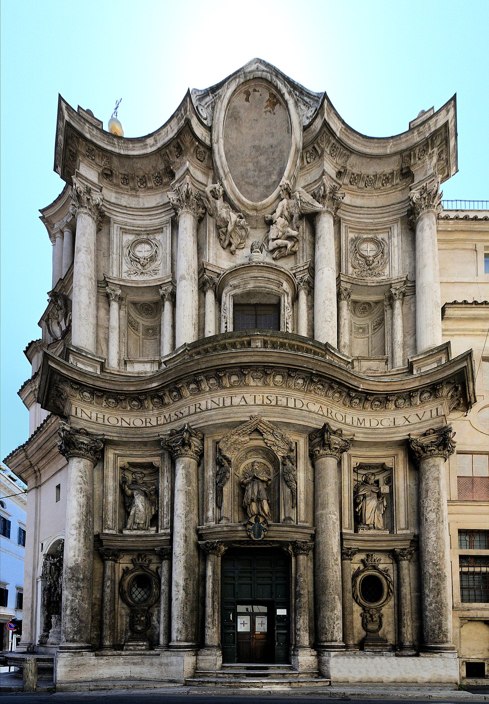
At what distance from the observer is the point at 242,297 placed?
1120 inches

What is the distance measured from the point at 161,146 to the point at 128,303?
20.5 feet

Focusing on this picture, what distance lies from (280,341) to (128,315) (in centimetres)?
766

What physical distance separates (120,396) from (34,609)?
11482mm

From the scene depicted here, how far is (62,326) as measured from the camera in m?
32.2

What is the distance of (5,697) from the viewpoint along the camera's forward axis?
19.6 meters

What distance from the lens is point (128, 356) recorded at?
28406mm

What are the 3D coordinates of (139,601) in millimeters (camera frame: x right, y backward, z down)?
(-3524, -24562, 8335)

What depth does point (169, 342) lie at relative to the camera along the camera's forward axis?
2748 centimetres

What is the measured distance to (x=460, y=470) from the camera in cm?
2730

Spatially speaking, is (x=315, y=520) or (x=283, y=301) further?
(x=283, y=301)

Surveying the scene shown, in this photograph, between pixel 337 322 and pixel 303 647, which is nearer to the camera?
pixel 303 647

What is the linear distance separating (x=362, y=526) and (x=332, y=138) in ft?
47.9

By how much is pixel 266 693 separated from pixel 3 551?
128ft

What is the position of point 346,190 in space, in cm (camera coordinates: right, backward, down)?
(413, -2981, -654)

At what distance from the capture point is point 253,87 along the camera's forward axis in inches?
1171

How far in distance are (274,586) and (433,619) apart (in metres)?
5.09

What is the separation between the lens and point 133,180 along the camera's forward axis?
29.8 meters

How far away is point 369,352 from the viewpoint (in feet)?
94.7

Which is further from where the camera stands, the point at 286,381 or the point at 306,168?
the point at 306,168

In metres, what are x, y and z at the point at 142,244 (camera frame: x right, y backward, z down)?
(-4.12, -29.55, -4.30)
